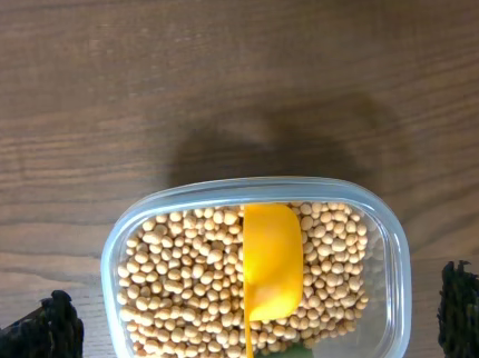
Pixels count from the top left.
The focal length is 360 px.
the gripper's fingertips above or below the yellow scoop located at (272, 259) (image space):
below
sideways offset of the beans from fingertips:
36 millimeters to the left
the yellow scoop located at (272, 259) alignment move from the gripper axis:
14 millimeters to the right; 46 millimeters down
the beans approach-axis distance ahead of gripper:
89 millimeters
